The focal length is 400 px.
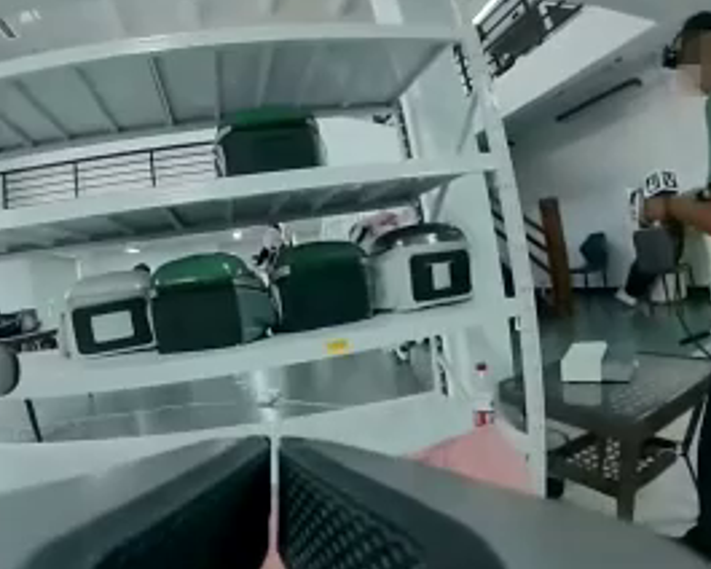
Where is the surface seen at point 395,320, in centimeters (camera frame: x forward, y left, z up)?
(110.2, -10.9, -9.8)

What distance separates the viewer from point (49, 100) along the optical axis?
944 mm

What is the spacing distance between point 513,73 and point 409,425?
4.118 meters

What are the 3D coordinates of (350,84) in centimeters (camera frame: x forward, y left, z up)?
(135.4, 0.3, 71.8)

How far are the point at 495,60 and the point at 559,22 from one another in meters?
1.134

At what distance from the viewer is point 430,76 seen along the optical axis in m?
1.545

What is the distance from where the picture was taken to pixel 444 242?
49.19 inches

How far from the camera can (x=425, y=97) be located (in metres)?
1.538

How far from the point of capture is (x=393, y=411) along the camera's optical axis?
1.544 metres

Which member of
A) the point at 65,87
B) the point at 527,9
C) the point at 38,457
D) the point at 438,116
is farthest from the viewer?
the point at 527,9

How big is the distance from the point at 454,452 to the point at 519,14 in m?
4.711

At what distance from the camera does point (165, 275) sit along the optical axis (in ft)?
3.280

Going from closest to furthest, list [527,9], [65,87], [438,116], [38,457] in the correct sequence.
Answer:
[65,87] → [38,457] → [438,116] → [527,9]

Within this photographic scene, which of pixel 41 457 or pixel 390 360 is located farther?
pixel 390 360

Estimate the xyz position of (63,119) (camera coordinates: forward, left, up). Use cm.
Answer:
(109.9, 100.7, 56.9)

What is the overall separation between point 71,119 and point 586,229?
511.1cm

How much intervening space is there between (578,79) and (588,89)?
0.555m

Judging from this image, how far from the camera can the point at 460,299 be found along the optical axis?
1270 millimetres

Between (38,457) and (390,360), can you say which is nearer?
(38,457)

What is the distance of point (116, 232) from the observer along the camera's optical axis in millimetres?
1246

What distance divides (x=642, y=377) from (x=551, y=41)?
11.490ft

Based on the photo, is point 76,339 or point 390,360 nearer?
point 76,339

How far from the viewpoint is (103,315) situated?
1018 millimetres
